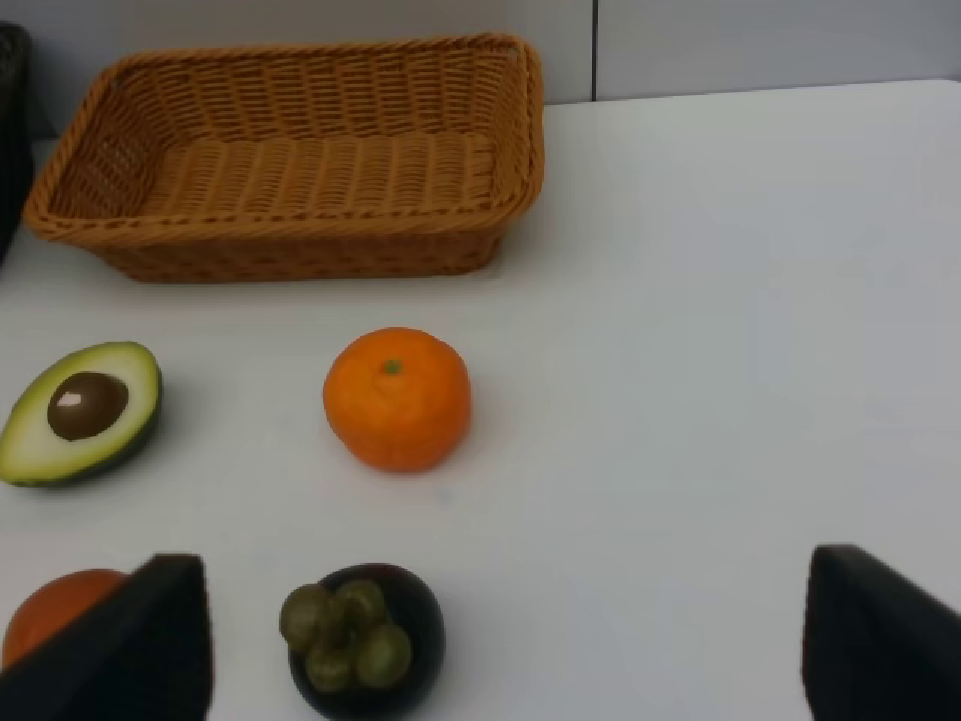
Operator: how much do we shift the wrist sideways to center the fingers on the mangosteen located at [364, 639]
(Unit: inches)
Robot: 1.9 inches to the left.
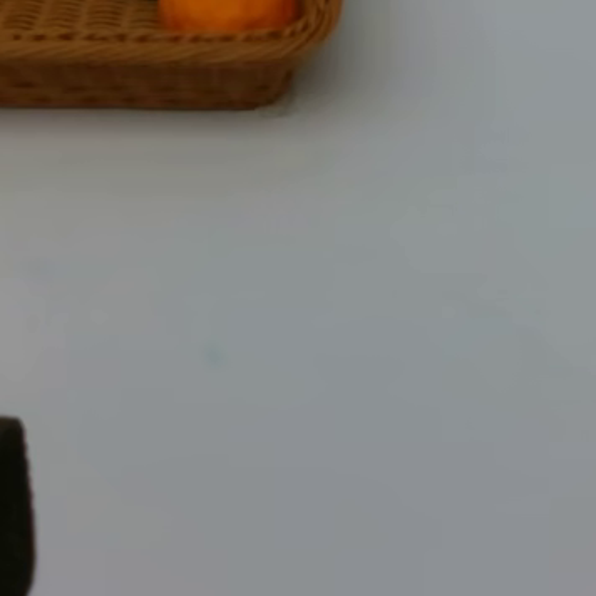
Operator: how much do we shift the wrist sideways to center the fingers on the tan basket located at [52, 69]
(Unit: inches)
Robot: 5.8 inches to the left.
